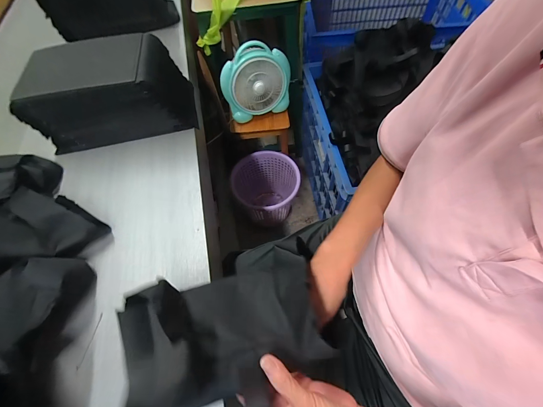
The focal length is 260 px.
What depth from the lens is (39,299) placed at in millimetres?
353

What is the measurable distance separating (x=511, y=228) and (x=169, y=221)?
45.5cm

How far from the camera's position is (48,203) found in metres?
0.42

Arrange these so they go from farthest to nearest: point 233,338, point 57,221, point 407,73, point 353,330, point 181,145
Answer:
point 407,73 → point 181,145 → point 353,330 → point 57,221 → point 233,338

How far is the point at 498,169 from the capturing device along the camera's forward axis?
0.20 m

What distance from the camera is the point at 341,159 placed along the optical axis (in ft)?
2.60

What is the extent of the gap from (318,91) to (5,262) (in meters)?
0.95

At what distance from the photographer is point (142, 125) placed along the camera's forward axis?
54.0 centimetres

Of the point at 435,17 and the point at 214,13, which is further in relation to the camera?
the point at 435,17

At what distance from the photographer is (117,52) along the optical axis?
0.49m

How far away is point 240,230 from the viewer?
109.6cm

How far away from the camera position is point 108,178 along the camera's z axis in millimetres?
525

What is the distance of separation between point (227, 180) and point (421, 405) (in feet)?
3.19

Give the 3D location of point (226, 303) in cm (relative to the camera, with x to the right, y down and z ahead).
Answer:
(-5.9, 13.3, 34.9)

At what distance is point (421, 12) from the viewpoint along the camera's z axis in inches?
61.71

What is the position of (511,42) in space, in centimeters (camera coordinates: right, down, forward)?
(16.7, -11.2, 18.4)

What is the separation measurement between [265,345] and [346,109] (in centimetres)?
79.4

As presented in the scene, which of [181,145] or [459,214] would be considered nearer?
[459,214]

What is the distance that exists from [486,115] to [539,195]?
7.8 centimetres

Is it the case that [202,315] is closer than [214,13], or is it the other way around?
[202,315]

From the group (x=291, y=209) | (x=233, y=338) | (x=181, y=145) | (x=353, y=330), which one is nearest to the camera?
(x=233, y=338)

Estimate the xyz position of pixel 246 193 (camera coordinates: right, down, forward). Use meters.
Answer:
(-0.119, -0.048, 1.251)

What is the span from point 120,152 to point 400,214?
21.28 inches
